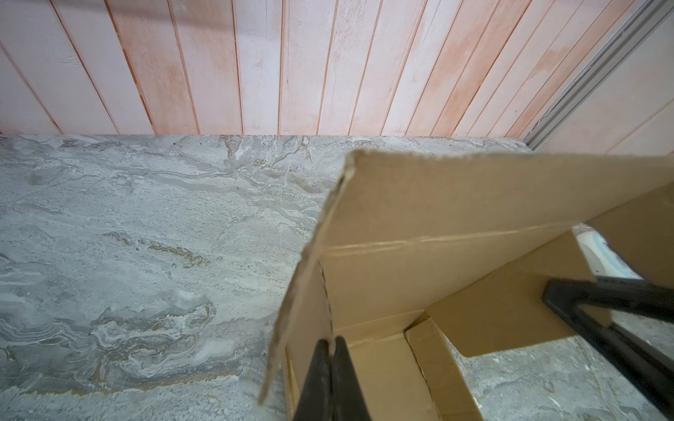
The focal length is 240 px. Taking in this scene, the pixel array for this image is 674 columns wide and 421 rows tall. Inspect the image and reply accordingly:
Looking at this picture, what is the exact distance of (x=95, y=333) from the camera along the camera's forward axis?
0.726 feet

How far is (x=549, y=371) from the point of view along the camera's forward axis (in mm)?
288

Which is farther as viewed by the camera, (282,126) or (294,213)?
(282,126)

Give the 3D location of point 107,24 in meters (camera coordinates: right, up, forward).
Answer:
(-0.271, 0.221, 0.289)

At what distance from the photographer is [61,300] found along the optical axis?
23.1 cm

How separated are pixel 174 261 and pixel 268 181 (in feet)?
0.54

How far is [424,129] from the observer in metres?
0.55

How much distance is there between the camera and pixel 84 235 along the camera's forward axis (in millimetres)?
272

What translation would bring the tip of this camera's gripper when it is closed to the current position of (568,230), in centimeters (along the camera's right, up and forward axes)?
(13.0, 4.4, 3.4)

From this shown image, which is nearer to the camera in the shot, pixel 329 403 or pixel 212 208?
pixel 329 403

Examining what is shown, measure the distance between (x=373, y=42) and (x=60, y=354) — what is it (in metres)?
0.52

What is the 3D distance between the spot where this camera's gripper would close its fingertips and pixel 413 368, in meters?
0.19

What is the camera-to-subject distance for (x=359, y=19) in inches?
14.17

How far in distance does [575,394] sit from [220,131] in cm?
61.0

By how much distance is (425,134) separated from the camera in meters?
0.56

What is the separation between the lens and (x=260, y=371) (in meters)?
0.23

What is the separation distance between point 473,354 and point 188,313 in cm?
26.8

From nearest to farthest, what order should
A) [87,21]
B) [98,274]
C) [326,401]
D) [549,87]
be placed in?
[326,401], [98,274], [87,21], [549,87]

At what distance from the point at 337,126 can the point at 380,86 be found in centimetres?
10.5

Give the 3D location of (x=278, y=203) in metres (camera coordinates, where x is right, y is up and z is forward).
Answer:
(-0.077, 0.019, 0.354)

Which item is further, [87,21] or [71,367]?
[87,21]

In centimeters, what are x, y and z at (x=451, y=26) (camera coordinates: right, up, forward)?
(20.9, 30.6, 40.6)

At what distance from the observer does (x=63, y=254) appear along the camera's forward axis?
25.5 centimetres

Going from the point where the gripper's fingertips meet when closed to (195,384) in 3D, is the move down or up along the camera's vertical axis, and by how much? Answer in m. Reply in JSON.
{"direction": "down", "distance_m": 0.091}

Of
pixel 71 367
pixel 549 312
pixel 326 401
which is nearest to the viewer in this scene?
pixel 326 401

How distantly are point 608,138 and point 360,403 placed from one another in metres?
0.83

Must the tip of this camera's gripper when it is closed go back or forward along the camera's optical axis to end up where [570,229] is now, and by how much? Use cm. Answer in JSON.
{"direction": "forward", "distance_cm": 3.3}
